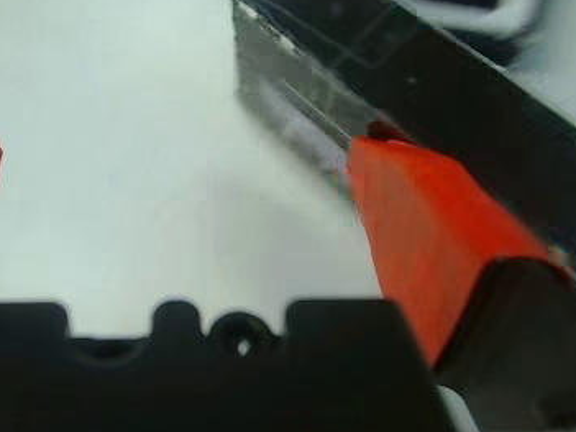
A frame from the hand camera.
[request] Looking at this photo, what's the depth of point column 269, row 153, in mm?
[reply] 192mm, roughly.
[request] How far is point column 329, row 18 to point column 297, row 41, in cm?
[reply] Roughly 1.0cm.
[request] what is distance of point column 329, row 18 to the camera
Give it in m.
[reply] Roughly 0.137m.
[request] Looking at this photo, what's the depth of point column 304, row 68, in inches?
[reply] Roughly 5.5in from the viewpoint.
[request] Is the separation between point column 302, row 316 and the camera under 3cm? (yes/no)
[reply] no
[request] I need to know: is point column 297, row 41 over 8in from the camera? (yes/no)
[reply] no
